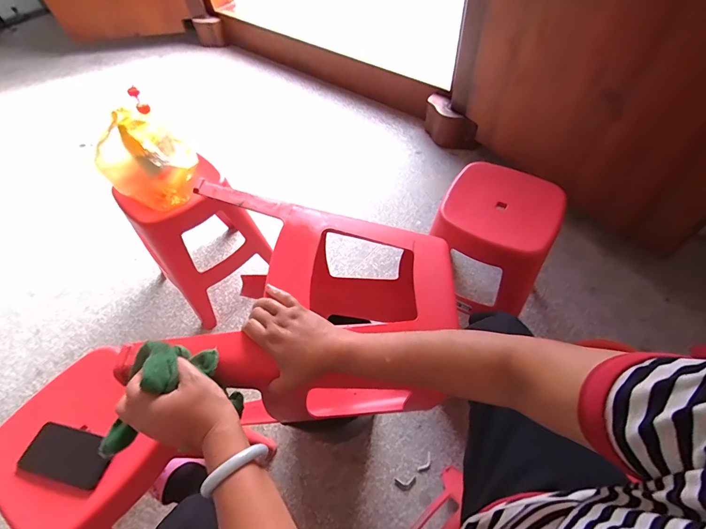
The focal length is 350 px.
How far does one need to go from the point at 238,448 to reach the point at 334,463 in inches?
28.52

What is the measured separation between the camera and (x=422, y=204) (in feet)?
5.227

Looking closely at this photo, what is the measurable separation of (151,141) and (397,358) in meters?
0.869

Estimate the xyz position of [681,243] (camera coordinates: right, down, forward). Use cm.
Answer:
(106.3, -6.8, 113.7)

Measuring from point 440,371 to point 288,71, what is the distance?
105.60 inches

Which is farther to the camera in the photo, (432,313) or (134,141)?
(134,141)

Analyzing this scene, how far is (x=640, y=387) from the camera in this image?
242mm

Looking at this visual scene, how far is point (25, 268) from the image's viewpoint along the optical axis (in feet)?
4.830

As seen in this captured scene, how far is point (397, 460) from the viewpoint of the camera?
0.985 meters

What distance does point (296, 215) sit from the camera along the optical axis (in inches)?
25.34

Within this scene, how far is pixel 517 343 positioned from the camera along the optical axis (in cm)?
35.0

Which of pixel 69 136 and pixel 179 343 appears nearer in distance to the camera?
pixel 179 343

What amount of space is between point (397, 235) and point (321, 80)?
84.33 inches

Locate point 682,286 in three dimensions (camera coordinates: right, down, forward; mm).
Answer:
(1120, 74, 1195)

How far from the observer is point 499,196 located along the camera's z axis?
927mm

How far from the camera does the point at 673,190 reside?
1011 mm

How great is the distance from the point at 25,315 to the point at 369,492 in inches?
55.87

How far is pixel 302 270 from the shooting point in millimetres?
625

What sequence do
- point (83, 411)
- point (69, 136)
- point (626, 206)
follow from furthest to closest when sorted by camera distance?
1. point (69, 136)
2. point (626, 206)
3. point (83, 411)

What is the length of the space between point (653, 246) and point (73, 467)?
5.451 ft

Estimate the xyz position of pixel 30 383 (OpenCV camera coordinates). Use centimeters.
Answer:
(-109.2, 40.3, 119.1)

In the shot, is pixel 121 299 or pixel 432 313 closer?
pixel 432 313

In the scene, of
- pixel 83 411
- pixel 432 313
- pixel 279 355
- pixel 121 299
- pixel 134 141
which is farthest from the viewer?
pixel 121 299
